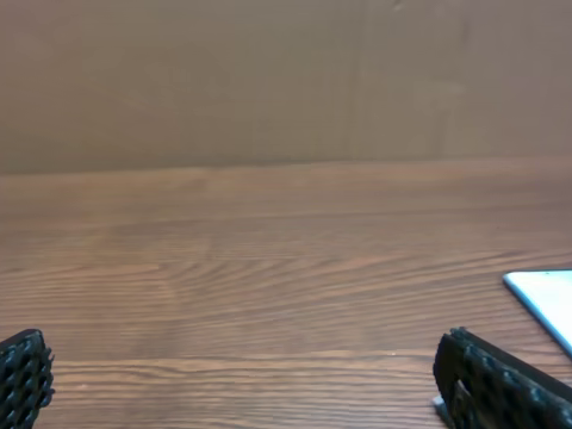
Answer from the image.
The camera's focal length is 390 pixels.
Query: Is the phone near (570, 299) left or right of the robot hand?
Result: Confirmed: right.
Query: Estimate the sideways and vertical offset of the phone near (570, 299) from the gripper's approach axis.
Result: Go 27.9 centimetres to the right and 13.2 centimetres down.
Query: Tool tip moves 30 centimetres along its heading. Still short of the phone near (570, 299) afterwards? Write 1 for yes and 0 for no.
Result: 0
